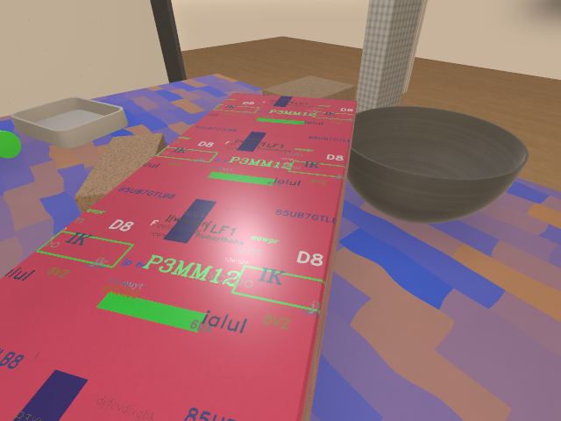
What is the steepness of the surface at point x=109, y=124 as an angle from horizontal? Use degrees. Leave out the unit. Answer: 90
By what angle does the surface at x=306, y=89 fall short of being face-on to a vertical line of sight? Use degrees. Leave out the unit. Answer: 0
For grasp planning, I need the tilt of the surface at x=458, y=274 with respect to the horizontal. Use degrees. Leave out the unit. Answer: 0
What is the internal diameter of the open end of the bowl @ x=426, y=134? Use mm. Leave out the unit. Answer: 138
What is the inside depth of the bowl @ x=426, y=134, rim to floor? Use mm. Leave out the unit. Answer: 62
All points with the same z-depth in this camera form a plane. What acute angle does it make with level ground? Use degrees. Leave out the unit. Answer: 52
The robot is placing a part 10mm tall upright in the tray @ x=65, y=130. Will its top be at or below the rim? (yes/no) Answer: yes
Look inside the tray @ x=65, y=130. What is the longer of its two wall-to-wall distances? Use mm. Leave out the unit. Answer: 127
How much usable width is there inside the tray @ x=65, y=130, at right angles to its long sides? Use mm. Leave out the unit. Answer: 92
